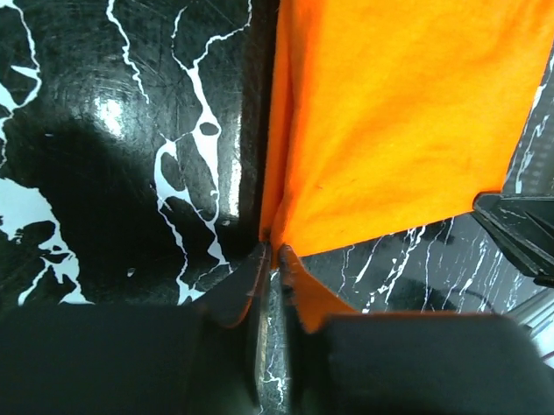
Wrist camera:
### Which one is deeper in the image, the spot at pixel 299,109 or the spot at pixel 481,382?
the spot at pixel 299,109

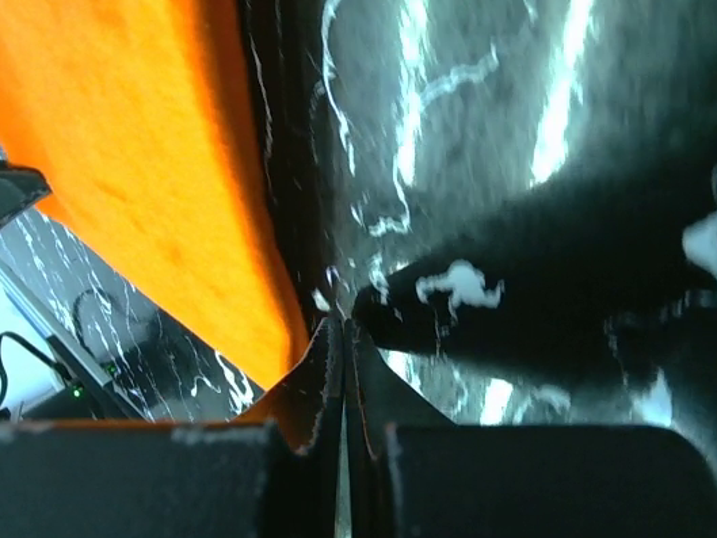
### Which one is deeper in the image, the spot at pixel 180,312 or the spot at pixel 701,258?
the spot at pixel 180,312

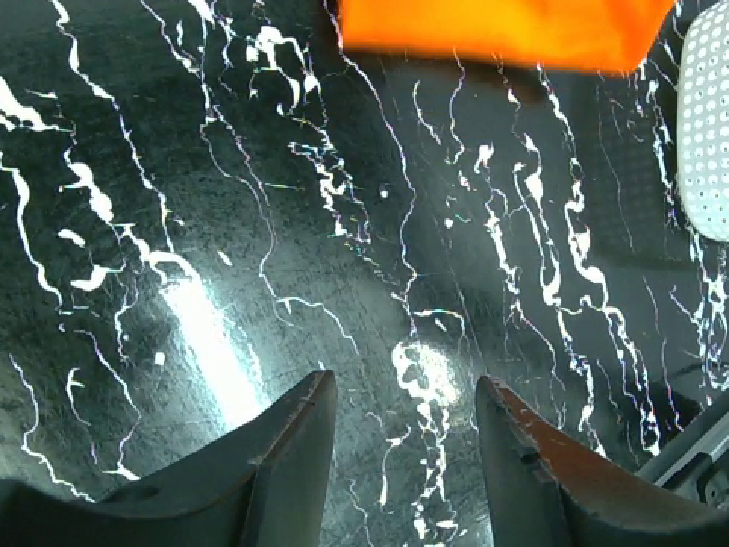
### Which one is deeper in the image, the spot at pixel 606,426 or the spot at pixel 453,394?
the spot at pixel 606,426

